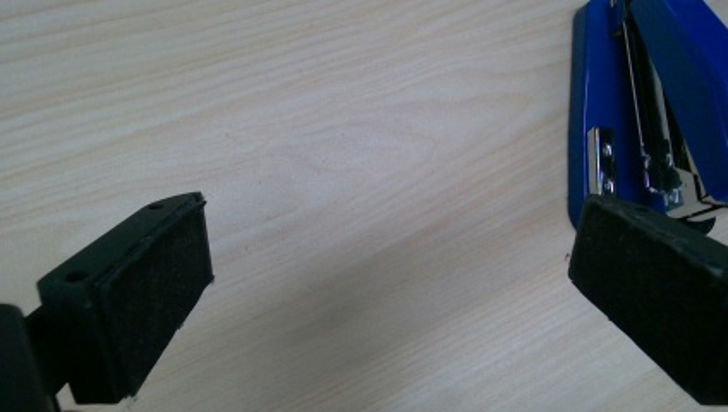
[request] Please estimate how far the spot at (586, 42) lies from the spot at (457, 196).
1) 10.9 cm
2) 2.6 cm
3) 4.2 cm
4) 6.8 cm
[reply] 1
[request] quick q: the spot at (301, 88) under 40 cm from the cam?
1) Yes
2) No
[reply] 1
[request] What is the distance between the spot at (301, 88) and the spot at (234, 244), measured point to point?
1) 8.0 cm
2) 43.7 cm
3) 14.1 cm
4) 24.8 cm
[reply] 1
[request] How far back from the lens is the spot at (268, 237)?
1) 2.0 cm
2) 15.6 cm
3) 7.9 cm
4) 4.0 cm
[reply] 2
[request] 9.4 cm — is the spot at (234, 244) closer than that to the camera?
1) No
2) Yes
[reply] 1
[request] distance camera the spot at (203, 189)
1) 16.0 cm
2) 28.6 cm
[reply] 1
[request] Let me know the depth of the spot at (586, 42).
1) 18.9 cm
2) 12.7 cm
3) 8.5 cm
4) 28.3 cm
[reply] 1
